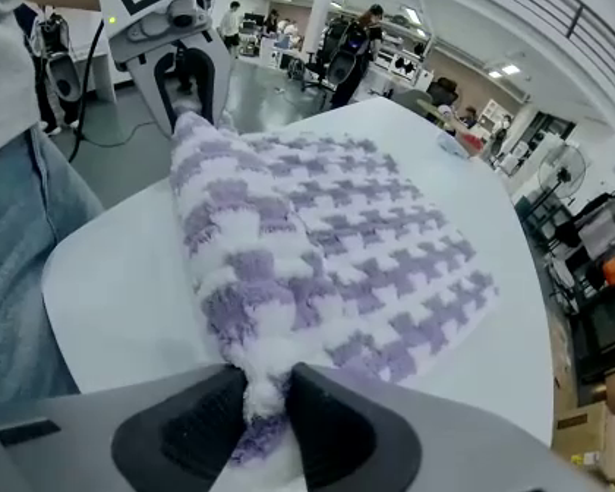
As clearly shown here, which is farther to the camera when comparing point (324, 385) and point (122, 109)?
point (122, 109)

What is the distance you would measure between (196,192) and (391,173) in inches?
12.25

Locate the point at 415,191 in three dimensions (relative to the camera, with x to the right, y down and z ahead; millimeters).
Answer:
(171, -87, 339)

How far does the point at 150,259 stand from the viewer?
0.148 m

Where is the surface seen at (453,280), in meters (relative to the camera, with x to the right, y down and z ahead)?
(0.169, 0.038, 0.237)

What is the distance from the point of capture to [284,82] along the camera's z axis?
3579 millimetres

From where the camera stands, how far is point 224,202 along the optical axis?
0.424 feet

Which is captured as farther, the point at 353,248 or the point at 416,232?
the point at 416,232

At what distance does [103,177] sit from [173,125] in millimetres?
1735

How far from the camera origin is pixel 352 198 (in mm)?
266

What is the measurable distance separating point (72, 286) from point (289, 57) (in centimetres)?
516.6

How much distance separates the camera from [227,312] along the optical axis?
0.348 ft

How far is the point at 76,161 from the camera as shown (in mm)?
1200

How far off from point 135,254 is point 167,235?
1.26 inches

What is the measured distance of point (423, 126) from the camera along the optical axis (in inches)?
28.82

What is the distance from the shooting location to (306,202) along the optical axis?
0.774 feet

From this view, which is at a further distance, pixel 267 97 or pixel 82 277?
pixel 267 97

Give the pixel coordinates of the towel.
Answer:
(311,249)
